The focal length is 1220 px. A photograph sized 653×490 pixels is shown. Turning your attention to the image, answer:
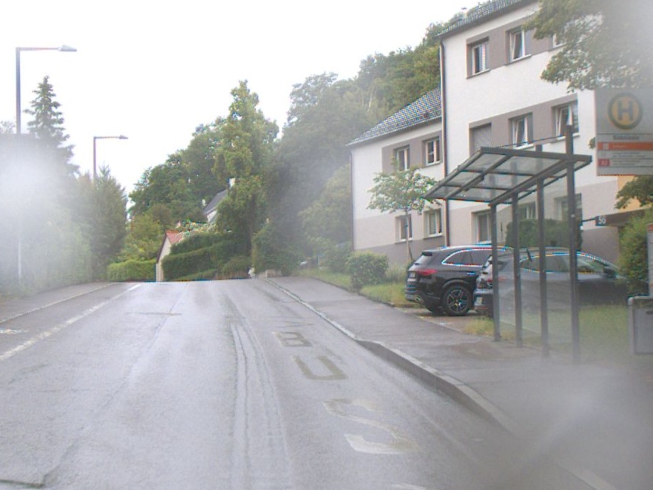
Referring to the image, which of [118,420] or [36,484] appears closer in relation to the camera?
[36,484]

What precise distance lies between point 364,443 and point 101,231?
2252 inches

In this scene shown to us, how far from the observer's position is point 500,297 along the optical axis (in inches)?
816

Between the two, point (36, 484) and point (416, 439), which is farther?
point (416, 439)

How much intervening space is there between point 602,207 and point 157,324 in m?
15.4

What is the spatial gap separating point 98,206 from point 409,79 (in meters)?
18.2

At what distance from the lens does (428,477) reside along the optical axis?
29.1 feet

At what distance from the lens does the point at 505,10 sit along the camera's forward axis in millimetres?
40443

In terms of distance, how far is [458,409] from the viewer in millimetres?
12907

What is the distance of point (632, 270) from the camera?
22782 millimetres

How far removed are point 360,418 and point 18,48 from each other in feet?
104

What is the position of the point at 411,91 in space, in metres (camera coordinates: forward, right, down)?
(64.21, 4.47, -7.65)

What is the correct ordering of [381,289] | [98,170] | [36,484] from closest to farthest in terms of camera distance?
[36,484] → [381,289] → [98,170]

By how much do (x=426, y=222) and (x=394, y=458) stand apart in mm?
40537

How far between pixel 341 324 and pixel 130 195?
44.6 meters

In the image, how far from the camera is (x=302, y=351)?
20.3 metres

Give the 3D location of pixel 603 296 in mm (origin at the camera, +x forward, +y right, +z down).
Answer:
(24906, 5626, 994)

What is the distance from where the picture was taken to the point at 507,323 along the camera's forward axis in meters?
21.7

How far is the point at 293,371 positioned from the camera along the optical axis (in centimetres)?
1677

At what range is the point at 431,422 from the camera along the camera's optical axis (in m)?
11.8

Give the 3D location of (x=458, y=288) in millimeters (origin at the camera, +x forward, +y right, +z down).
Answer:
(29667, 3194, 1010)

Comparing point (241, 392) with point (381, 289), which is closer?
point (241, 392)

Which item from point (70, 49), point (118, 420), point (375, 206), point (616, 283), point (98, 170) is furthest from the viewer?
point (98, 170)
